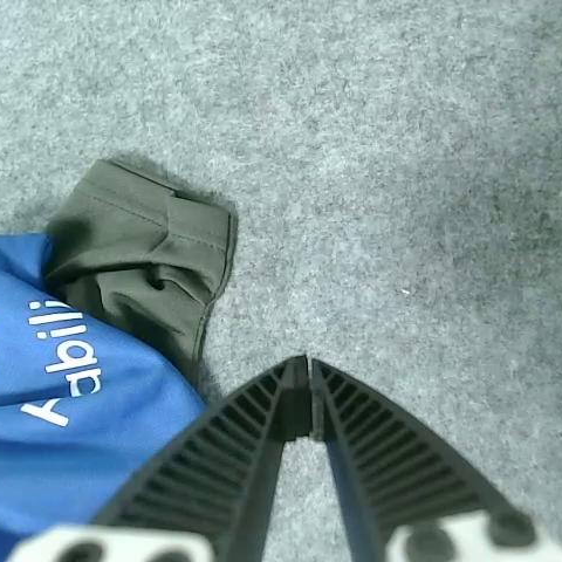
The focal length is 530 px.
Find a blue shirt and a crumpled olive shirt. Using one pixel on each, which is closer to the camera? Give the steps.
Blue shirt: at (61, 423), depth ≈ 20.2 cm
Crumpled olive shirt: at (148, 259), depth ≈ 22.2 cm
Comparison: 20.2 < 22.2
Answer: blue shirt
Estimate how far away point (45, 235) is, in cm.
22.0
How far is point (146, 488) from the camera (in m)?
0.09
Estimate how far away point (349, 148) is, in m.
0.23
